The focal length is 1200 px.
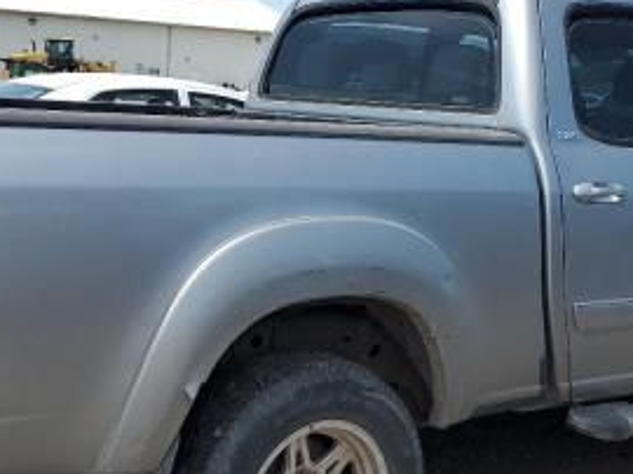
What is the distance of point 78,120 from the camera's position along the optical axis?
2.97 metres

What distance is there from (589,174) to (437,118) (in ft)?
2.03

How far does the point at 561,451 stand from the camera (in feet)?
17.5

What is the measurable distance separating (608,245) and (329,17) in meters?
1.79

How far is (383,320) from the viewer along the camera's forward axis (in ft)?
11.9

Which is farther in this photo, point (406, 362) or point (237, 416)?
point (406, 362)

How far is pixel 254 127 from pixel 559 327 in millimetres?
1290

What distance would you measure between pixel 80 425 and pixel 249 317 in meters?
0.50

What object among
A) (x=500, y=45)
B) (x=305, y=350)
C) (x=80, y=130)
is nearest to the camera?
(x=80, y=130)

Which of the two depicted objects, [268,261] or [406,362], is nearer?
[268,261]

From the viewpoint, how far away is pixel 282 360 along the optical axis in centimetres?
339

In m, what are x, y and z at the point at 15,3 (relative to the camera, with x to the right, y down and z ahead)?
(-16.19, -12.55, 64.12)

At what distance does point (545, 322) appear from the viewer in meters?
3.88

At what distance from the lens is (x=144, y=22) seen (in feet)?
218

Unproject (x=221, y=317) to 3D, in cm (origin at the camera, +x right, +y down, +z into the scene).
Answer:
(-24, 20, 310)

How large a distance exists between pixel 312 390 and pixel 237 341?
0.25 meters

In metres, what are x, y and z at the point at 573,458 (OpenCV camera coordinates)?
(1.11, 0.95, 5.24)

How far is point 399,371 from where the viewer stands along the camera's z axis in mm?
3823

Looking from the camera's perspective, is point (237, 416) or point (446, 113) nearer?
point (237, 416)

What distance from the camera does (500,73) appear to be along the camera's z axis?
4.13 meters

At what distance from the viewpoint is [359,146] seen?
137 inches

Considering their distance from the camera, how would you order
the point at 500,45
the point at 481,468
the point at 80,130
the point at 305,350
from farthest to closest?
the point at 481,468
the point at 500,45
the point at 305,350
the point at 80,130

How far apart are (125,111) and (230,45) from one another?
68.3 m
